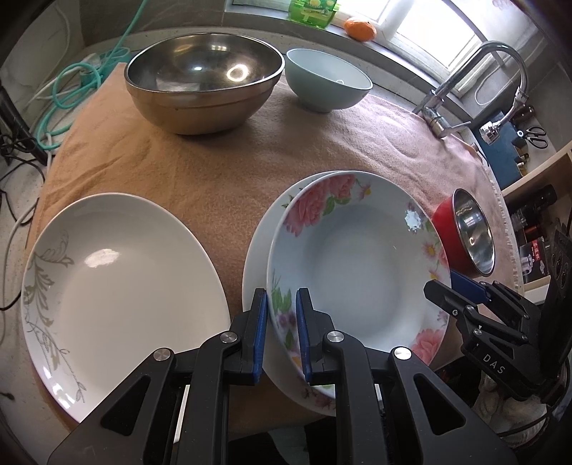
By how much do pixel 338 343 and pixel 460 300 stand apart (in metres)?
0.131

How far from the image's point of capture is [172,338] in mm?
123

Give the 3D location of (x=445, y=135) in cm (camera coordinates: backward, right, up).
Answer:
(-32.6, 34.1, 21.2)

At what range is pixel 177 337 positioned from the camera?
0.124 m

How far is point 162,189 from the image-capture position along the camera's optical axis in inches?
6.28

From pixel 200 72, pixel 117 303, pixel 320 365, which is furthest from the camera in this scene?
pixel 200 72

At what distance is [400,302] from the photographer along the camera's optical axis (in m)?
0.172

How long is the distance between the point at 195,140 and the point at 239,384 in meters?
0.194

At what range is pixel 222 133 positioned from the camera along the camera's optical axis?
188 millimetres

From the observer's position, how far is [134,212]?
0.125 metres

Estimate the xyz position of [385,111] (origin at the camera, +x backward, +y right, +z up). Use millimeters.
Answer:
(-301, 178, 217)

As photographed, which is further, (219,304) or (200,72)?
(200,72)

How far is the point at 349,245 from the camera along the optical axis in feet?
0.577

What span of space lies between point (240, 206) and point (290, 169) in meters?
0.061

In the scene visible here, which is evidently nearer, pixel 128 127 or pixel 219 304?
pixel 219 304

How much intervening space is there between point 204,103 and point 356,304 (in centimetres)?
18.7

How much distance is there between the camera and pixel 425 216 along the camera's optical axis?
0.582ft

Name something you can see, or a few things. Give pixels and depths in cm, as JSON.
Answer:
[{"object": "white plate", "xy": [257, 250], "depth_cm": 13.6}, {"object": "floral plate", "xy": [358, 258], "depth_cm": 17.6}]
